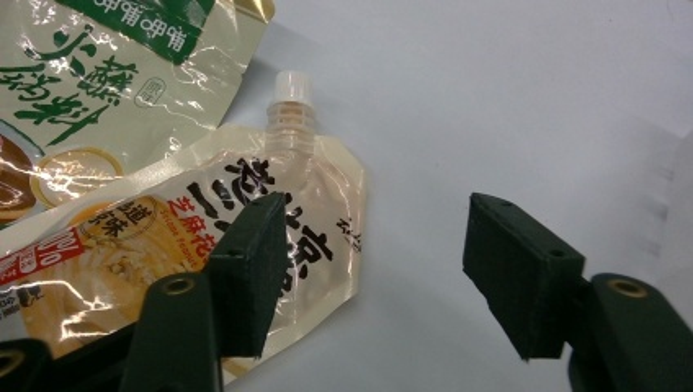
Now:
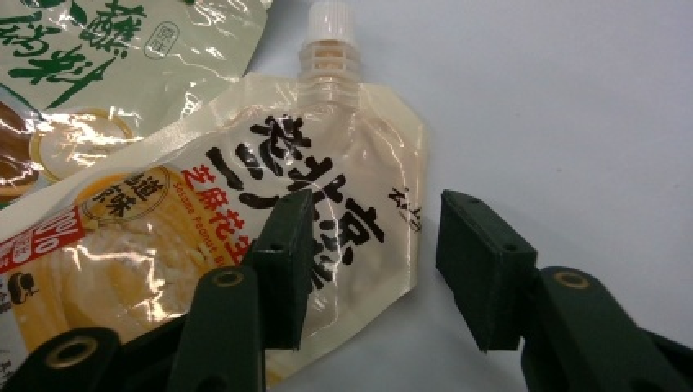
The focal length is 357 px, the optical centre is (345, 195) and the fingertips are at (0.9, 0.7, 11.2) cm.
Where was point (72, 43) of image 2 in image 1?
[71, 91]
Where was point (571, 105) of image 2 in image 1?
[477, 158]
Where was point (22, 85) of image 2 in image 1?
[25, 125]
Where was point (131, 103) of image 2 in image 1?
[122, 144]
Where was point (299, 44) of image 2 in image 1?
[267, 103]
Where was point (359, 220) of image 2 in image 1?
[312, 243]
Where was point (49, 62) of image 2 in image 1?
[50, 106]
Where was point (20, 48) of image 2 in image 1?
[24, 93]
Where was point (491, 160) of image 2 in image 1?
[416, 199]
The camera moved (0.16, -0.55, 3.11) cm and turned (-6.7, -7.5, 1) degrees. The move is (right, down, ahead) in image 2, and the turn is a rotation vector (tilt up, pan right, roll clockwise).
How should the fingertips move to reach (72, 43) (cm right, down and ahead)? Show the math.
Same point in image 1: (71, 91)
Lens distortion: small
With the camera's turn undone = (71, 91) rotated by (6.7, 7.5, -1) degrees = (128, 59)
Shift in x = 128 - 72 = 56 px
Pixels from centre = 128 - 345 = -217 px
Depth = (focal length * move right - pixels from centre * move ahead) / shift = (357 * 0.16 - (-217) * 3.11) / 56 = (57.12 - (-674.87)) / 56 = 731.99 / 56 = 13.1 cm
Right of the camera = (x - centre x) * depth / focal length = (72 - 345) * 13.1 / 357 = -10.0 cm
Down from the camera = (y - centre y) * depth / focal length = (43 - 195) * 13.1 / 357 = -5.6 cm
Offset = (right, down, depth) - fingertips = (-10.0, -5.6, 13.1) - (0.9, 0.7, 11.2) = (-10.9, -6.3, 1.9) cm
If I closed now, would that point be between the fingertips? no
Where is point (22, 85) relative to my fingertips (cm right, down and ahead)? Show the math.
Same point in image 1: (25, 125)
Lens distortion: small
With the camera's turn undone = (25, 125) rotated by (6.7, 7.5, -1) degrees = (92, 95)
Shift in x = 92 - 22 = 70 px
Pixels from centre = 92 - 345 = -253 px
Depth = (focal length * move right - pixels from centre * move ahead) / shift = (357 * 0.16 - (-253) * 3.11) / 70 = (57.12 - (-786.83)) / 70 = 843.95 / 70 = 12.1 cm
Right of the camera: about -11.1 cm
Down from the camera: about -3.8 cm
Offset = (right, down, depth) - fingertips = (-11.1, -3.8, 12.1) - (0.9, 0.7, 11.2) = (-12.0, -4.5, 0.9) cm
If I closed now, would that point be between the fingertips? no
